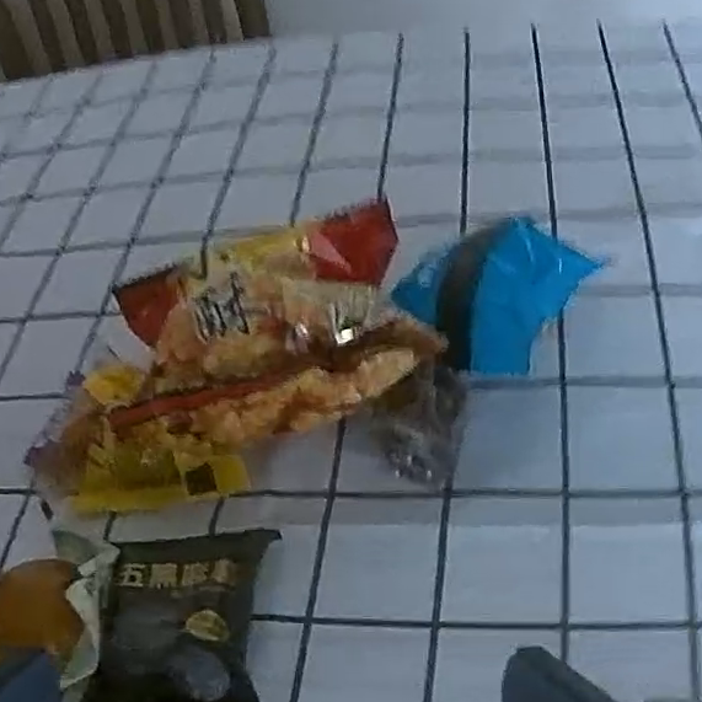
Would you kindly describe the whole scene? Several packaged snacks lie on a white surface with a dark grid pattern. Most are in a pile left of centre, with others nearby, including a dark packet with Chinese characters and a rounded orange-brown item. The tips of a gripper show along the bottom edge, and something with vertical stripes is in the background.
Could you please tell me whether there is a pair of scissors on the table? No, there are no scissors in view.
Any idea how wide the blue packet at [489, 306] is? ~4.4cm
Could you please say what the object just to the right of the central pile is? It is a shiny blue packet with a dark band across it.
